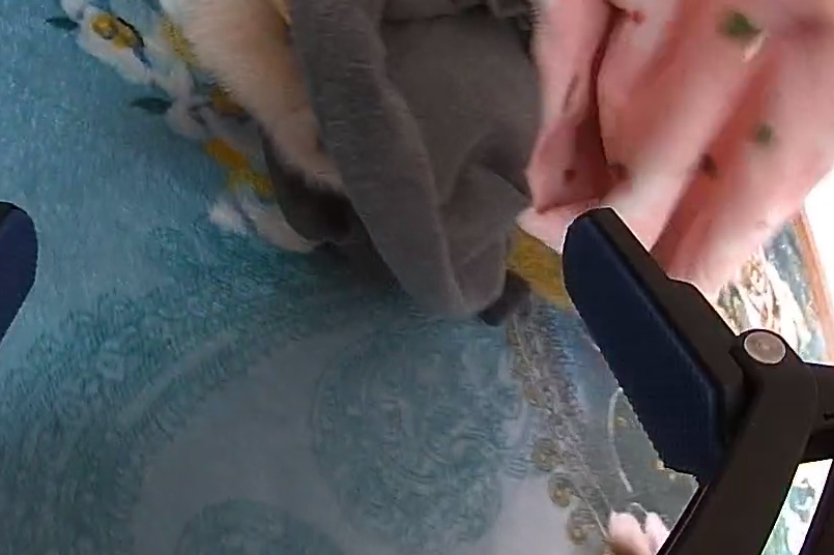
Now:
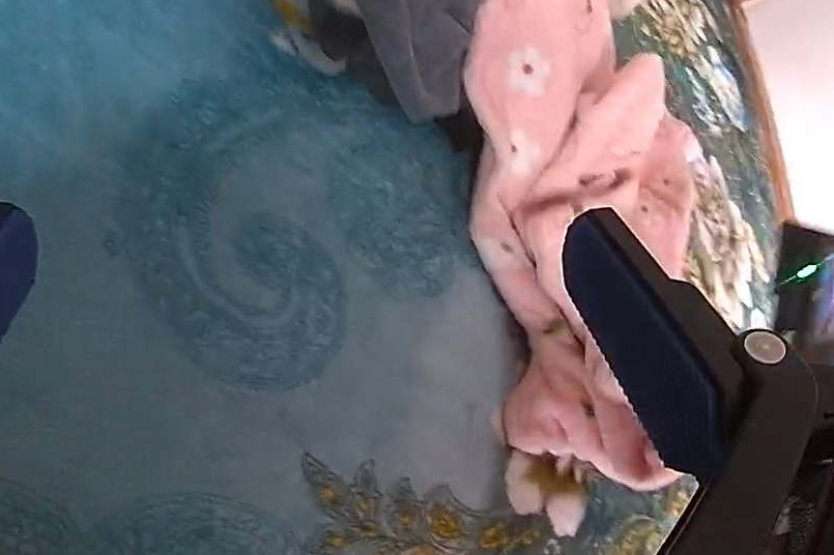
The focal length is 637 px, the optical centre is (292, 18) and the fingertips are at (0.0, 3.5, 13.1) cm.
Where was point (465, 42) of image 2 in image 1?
[518, 209]
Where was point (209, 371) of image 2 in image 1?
out of view
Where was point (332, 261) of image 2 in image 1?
[330, 542]
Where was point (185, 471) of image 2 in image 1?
out of view
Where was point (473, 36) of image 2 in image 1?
[531, 199]
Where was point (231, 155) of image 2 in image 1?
[159, 423]
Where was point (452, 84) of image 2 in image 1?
[497, 265]
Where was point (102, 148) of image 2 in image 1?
out of view
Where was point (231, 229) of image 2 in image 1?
[170, 541]
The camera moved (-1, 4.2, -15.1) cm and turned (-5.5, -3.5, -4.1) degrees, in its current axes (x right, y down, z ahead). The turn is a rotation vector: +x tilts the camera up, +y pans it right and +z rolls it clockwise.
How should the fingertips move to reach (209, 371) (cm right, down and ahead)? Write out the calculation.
Match in image 1: out of view, so can't triangulate
Estimated depth ≈ 27.1 cm
Right of the camera ≈ -4.0 cm
Down from the camera ≈ 16.9 cm
Offset = (right, down, depth) − fingertips = (-4.0, 16.9, 27.1) − (0.0, 3.5, 13.1) = (-4.0, 13.4, 14.0) cm
Between the fingers? no
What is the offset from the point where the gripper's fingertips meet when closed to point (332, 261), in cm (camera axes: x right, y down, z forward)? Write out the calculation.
Match in image 1: (330, 542)
Lens distortion: too large to triangulate
Estimated depth ≈ 34.8 cm
Right of the camera ≈ 2.3 cm
Down from the camera ≈ 14.0 cm
Offset = (right, down, depth) − fingertips = (2.3, 14.0, 34.8) − (0.0, 3.5, 13.1) = (2.3, 10.5, 21.7) cm
Between the fingers? no
